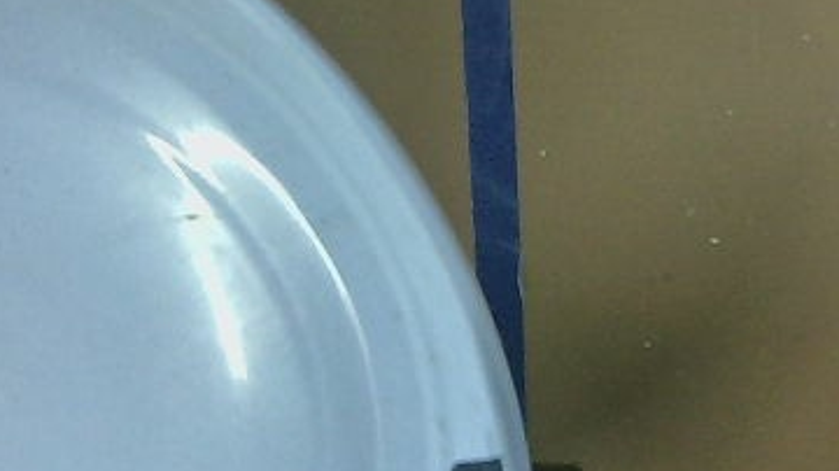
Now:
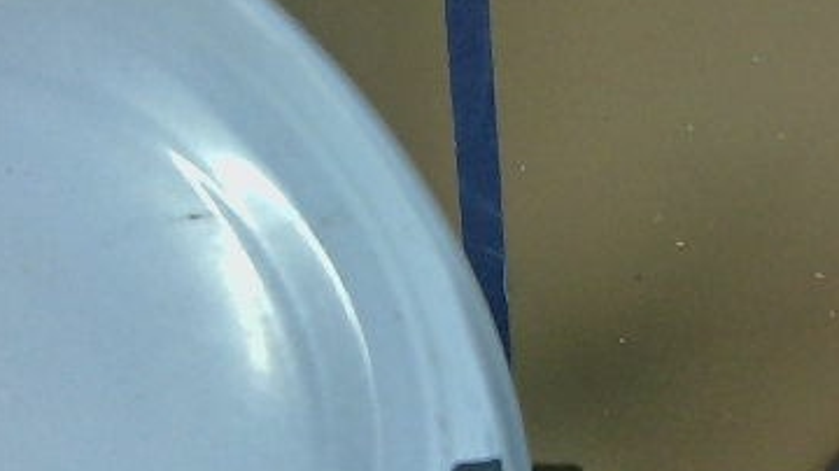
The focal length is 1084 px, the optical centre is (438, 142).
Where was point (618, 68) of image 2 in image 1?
[652, 45]
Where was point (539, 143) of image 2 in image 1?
[561, 126]
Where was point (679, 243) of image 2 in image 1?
[713, 239]
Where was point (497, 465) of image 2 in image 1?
on the gripper
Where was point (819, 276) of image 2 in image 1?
out of view
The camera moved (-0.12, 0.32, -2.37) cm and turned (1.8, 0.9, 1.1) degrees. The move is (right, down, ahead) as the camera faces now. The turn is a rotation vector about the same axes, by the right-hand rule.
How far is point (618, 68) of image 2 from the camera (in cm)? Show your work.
Match in image 1: (652, 45)
Lens distortion: small
Without the rotation = (652, 45) rotated by (-1.8, -0.9, -1.1) degrees = (632, 76)
Parallax in x = 632 − 618 = 14 px
Pixels from centre = 632 − 438 = 194 px
Depth = (focal length × move right − pixels from centre × move ahead) ÷ parallax = (1084 × (-0.12) − 194 × (-2.37)) ÷ 14 = (-130.08 − (-459.78)) ÷ 14 = 329.7 ÷ 14 = 23.6 cm
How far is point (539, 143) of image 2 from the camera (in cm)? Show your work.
Match in image 1: (561, 126)
Lens distortion: small
Without the rotation = (561, 126) rotated by (-1.8, -0.9, -1.1) degrees = (544, 158)
Parallax in y = 158 − 143 = 15 px
Pixels from centre = 158 − 142 = 16 px
Depth = (focal length × move down − pixels from centre × move ahead) ÷ parallax = (1084 × 0.32 − 16 × (-2.37)) ÷ 15 = (346.88 − (-37.92)) ÷ 15 = 384.8 ÷ 15 = 25.7 cm
